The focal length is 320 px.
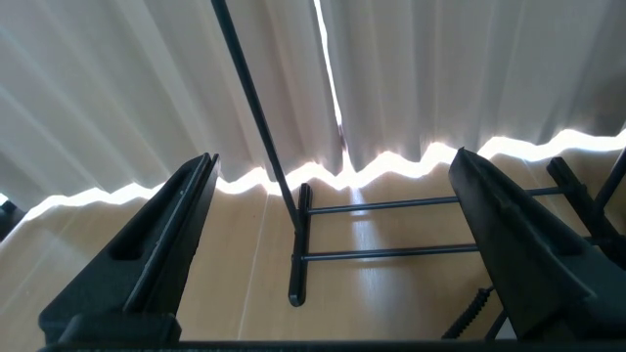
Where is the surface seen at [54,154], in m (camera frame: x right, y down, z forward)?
(-0.891, -0.066, 1.098)

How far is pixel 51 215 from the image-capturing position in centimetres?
121.5

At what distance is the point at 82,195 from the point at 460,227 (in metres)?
1.342

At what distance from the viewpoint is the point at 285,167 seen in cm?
103.6

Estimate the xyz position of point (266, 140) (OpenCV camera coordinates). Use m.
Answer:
(-0.090, -0.071, 0.664)

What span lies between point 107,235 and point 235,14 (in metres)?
0.860

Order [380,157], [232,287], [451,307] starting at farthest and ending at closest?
[380,157]
[232,287]
[451,307]

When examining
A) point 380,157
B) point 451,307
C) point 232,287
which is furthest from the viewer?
point 380,157

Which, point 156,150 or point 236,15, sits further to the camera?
point 156,150

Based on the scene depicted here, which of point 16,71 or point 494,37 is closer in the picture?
point 494,37

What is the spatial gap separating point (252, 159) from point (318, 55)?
1.414 feet

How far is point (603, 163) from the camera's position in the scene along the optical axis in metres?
0.833

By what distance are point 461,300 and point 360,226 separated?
300mm

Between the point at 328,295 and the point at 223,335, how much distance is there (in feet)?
0.870

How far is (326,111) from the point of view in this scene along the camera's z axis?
2.869 ft

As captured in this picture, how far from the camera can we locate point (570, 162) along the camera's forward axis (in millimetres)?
856

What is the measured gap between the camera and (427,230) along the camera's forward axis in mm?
827

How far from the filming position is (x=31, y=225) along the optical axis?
120.1 centimetres

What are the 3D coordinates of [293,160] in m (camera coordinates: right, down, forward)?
(-0.051, -0.044, 1.035)

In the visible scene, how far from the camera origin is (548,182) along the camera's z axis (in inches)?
33.43

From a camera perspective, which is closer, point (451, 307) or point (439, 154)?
point (451, 307)

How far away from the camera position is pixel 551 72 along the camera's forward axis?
0.767m

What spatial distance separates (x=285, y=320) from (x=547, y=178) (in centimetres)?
78.9
